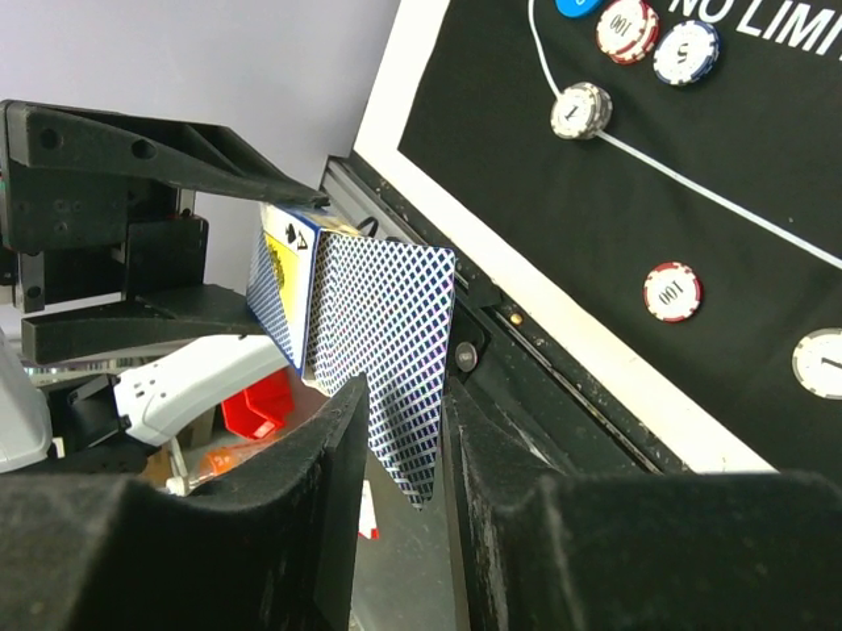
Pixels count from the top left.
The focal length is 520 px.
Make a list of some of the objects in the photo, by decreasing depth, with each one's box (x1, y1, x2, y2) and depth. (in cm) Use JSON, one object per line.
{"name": "white poker chip", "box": [550, 82, 613, 139], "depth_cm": 39.5}
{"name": "white poker chip", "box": [643, 262, 703, 323], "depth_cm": 36.5}
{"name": "white poker chip", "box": [654, 20, 720, 85], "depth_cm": 34.2}

